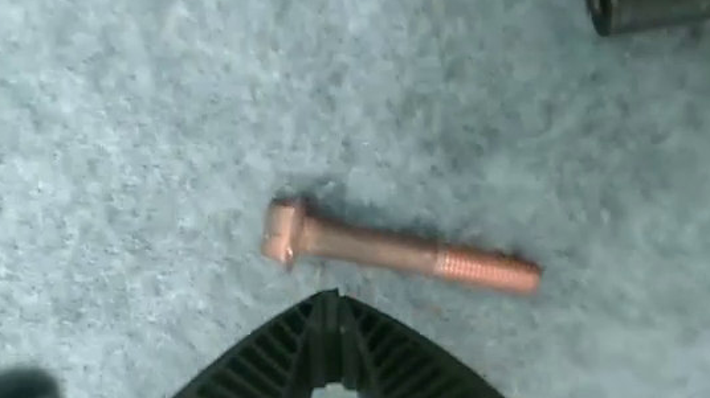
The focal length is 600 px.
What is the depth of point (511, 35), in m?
0.14
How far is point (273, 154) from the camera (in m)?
0.15
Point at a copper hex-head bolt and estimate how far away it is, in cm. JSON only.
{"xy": [296, 233], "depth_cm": 14.8}
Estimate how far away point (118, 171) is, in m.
0.16
